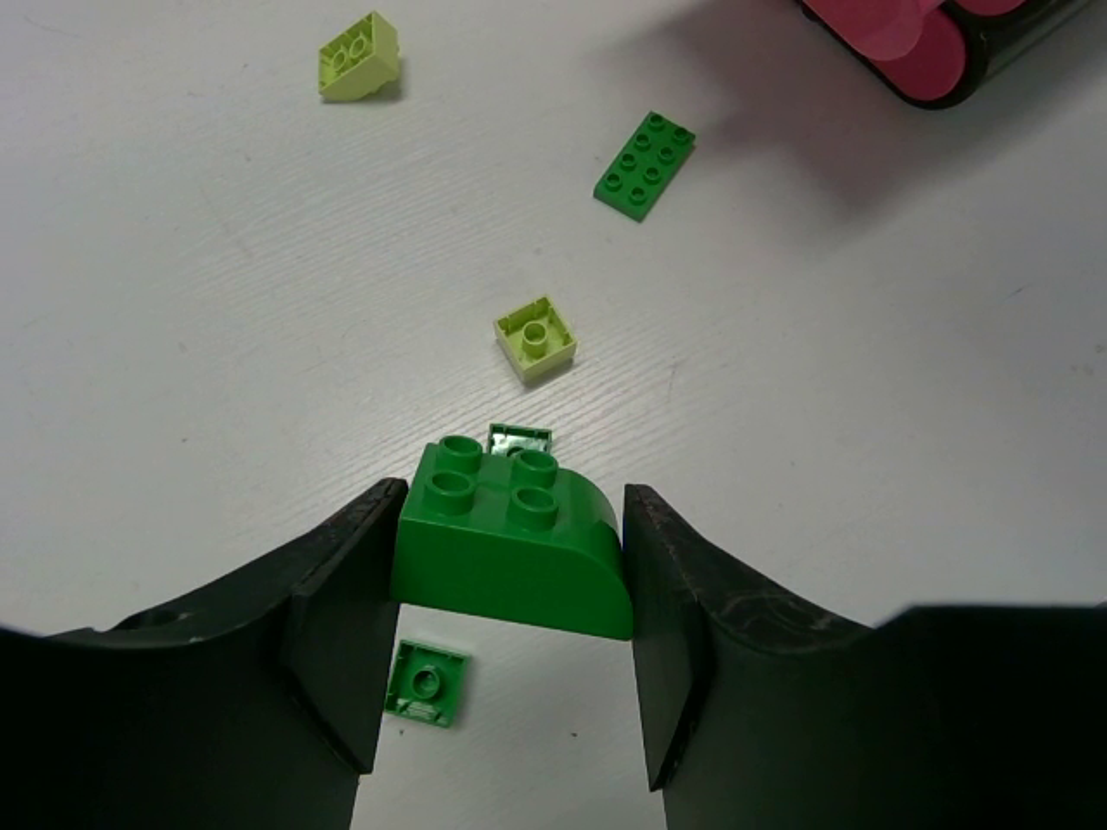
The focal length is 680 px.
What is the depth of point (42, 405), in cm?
35.5
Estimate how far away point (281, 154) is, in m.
0.397
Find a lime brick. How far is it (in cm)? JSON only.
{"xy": [537, 338], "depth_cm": 36.2}
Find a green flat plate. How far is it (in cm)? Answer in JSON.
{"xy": [646, 165], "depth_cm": 39.0}
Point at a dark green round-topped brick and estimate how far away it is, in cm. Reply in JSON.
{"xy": [511, 540], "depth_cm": 12.1}
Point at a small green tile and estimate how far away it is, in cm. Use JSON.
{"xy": [426, 680], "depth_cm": 31.1}
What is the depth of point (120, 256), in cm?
37.8
